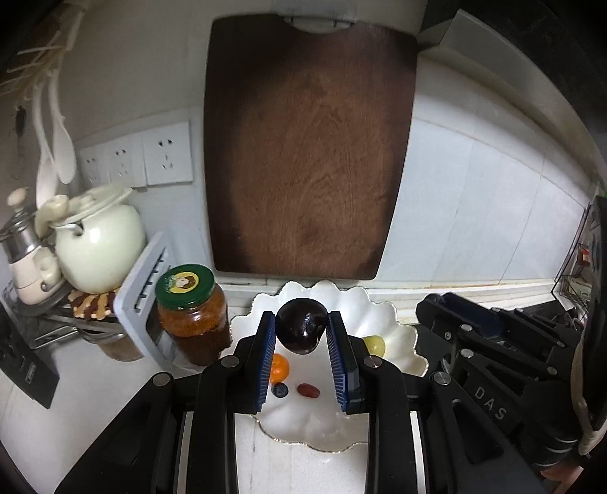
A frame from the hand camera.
Q: Was the camera aimed too far right to have the jar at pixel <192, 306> centred?
Options: yes | no
A: yes
Q: To guard the dark glossy fruit at pixel <302, 319> against a sideways collision with the jar, on which side of the dark glossy fruit at pixel <302, 319> should a bumper go, right or left?
Options: right | left
A: left
Q: If this scene were split into depth-ordered layers for compositing, would the layer for the smooth dark fruit at pixel <306, 390> sit above the layer for the dark glossy fruit at pixel <302, 319>?
Options: no | yes
A: no
Q: Suppose scene points in front of the lens get negative z values. Which object's z is the maximum of the two, the dark glossy fruit at pixel <302, 319> or the jar?
Options: the jar | the dark glossy fruit
A: the dark glossy fruit
